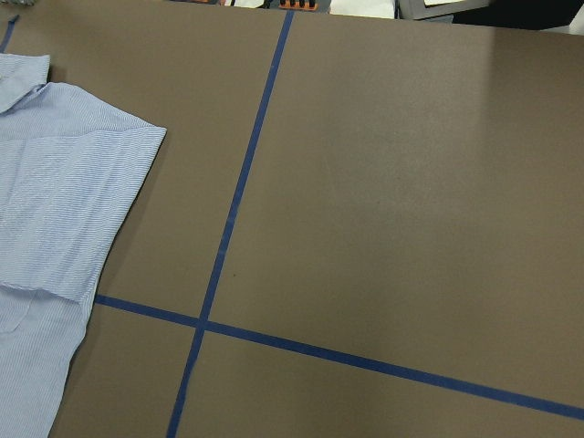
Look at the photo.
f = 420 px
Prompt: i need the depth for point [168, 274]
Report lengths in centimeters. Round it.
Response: It's 46 centimeters away.

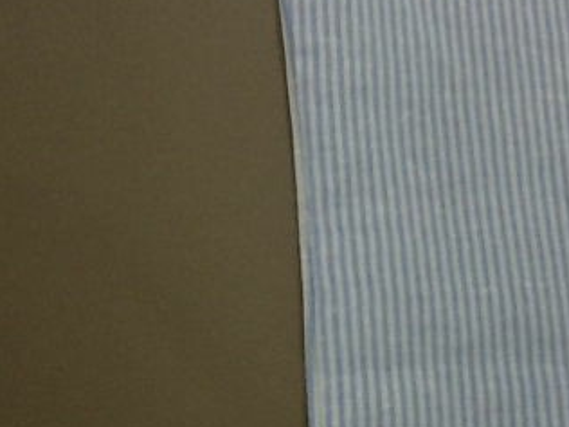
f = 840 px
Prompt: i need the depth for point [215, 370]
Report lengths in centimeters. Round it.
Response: It's 17 centimeters away.

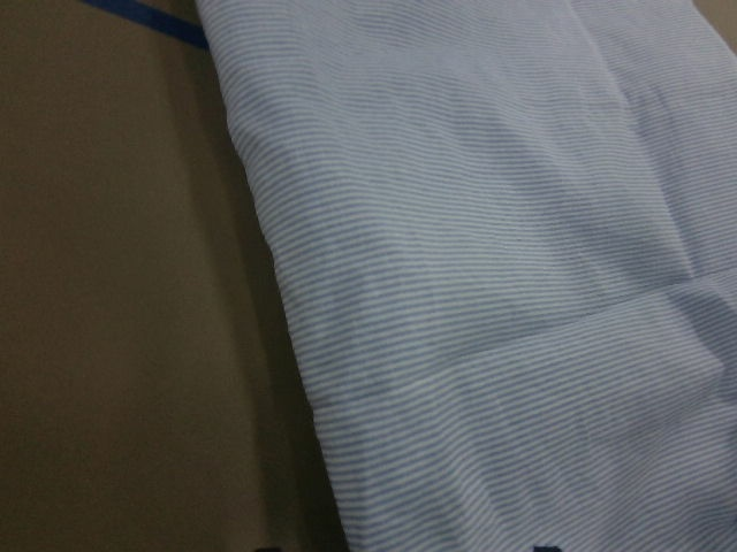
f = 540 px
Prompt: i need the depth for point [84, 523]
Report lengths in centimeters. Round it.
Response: It's 14 centimeters away.

